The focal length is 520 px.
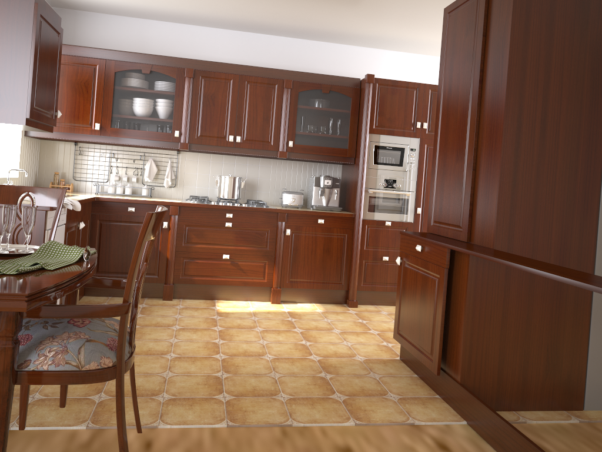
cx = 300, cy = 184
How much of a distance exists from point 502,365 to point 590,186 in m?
1.00

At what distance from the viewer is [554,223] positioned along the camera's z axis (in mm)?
2598

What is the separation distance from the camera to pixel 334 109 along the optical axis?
4.67 metres

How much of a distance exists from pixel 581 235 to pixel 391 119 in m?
2.26

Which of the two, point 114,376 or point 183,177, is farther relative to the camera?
point 183,177

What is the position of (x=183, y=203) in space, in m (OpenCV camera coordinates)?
(-0.97, 0.16, 4.28)

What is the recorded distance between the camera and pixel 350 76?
5.16m

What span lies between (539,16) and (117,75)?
3.23m

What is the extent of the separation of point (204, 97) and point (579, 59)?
289cm

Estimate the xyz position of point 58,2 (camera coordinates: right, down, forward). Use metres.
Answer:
(-2.10, -1.57, 4.50)

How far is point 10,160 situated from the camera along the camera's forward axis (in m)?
4.12

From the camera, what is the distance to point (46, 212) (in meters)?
2.98

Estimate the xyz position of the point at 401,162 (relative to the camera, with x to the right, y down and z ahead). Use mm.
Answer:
(902, -195, 4676)

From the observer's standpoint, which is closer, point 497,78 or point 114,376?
point 114,376

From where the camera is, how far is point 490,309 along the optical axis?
100 inches

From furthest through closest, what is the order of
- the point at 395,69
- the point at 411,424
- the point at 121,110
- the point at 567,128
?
the point at 395,69
the point at 121,110
the point at 567,128
the point at 411,424

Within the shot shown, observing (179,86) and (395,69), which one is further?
(395,69)

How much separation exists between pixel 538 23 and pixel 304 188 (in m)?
2.89

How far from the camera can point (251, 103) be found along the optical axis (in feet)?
14.9

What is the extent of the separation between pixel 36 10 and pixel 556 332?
3.29 meters

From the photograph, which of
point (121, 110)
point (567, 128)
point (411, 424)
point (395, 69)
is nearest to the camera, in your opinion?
point (411, 424)

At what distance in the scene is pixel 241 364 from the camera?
2944 mm

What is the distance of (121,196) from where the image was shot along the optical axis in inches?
175
